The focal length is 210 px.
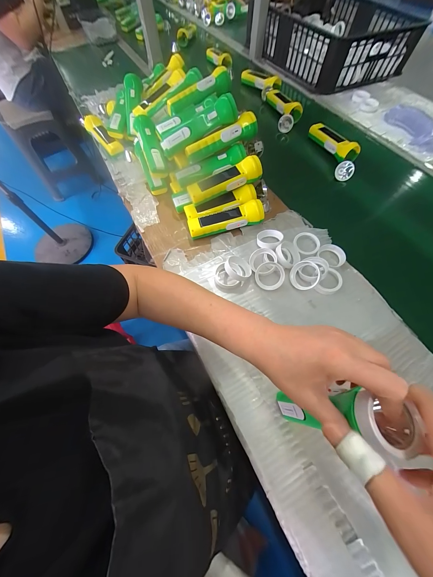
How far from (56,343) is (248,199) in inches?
16.78

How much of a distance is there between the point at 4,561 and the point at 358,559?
1.161ft

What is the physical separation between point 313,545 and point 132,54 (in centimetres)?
158.0

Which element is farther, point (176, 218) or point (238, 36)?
point (238, 36)

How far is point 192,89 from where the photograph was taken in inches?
19.23

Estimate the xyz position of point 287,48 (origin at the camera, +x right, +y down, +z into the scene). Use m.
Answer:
(0.280, -0.942, 0.828)

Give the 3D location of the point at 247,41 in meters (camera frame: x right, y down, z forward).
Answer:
(0.146, -1.151, 0.979)

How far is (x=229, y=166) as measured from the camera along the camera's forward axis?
46.3cm

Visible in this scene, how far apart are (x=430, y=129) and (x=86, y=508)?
39.92 inches

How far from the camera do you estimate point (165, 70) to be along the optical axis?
62.0cm

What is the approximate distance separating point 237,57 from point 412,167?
0.881 metres

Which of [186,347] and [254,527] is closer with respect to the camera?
[186,347]

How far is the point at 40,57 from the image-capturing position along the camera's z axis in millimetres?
1063

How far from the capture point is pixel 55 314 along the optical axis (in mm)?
190

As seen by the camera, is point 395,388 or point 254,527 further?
point 254,527

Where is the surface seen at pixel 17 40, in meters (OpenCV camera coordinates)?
(-0.949, -1.182, 1.005)

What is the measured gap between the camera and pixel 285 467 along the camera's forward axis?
0.285 metres

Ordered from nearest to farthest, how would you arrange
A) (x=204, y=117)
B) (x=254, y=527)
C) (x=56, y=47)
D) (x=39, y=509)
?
(x=39, y=509) < (x=204, y=117) < (x=254, y=527) < (x=56, y=47)

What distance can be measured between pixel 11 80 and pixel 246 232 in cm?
162.5

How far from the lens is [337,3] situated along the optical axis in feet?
3.120

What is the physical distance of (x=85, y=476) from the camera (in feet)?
0.439

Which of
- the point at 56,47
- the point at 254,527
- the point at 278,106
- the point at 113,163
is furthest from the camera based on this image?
the point at 56,47

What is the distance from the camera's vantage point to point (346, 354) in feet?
0.575
